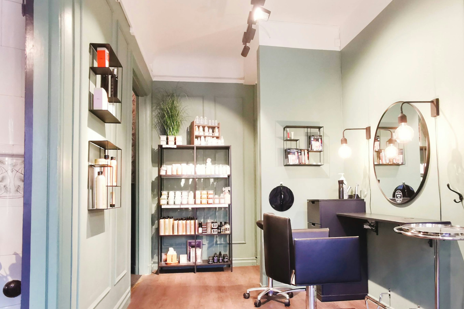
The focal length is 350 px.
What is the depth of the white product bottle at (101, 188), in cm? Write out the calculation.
Edge pixels: (100, 171), (100, 208)
Actual size: about 27.8 cm
Apparent size = 208 - 171 = 37 px
Distance from the camera = focal length * actual size / apparent size = 350 * 27.8 / 37 = 263.0 cm
